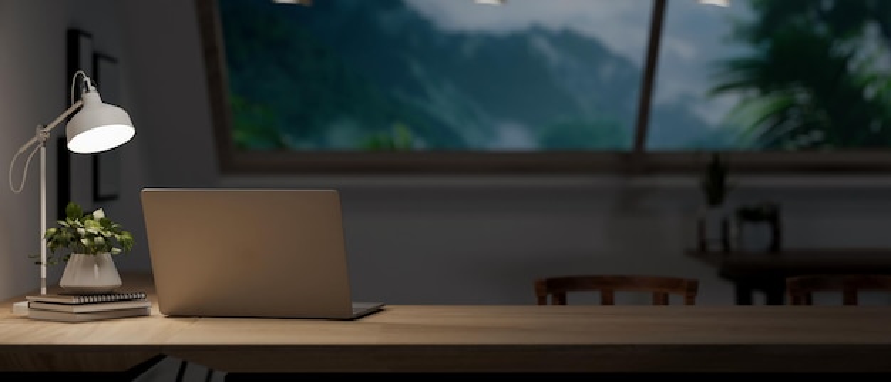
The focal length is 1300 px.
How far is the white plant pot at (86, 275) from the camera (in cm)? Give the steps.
Endpoints: (59, 283), (122, 281)
Actual size: about 15.8 cm
Size in pixels = sqrt((122 - 59)^2 + (283 - 281)^2) = 63 px
Distance = focal length * actual size / size in pixels = 1300 * 15.8 / 63 = 326.0 cm
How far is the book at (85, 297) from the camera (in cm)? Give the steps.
Endpoints: (26, 300), (146, 297)
Actual size: about 29.4 cm
Size in pixels = sqrt((146 - 26)^2 + (300 - 297)^2) = 120 px
Distance = focal length * actual size / size in pixels = 1300 * 29.4 / 120 = 318.5 cm
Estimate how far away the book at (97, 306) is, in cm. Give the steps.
Endpoints: (29, 308), (151, 305)
Actual size: about 29.4 cm
Size in pixels = sqrt((151 - 29)^2 + (308 - 305)^2) = 122 px
Distance = focal length * actual size / size in pixels = 1300 * 29.4 / 122 = 313.3 cm
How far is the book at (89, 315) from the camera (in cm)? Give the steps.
Endpoints: (26, 316), (150, 314)
Actual size: about 30.0 cm
Size in pixels = sqrt((150 - 26)^2 + (316 - 314)^2) = 124 px
Distance = focal length * actual size / size in pixels = 1300 * 30.0 / 124 = 314.5 cm
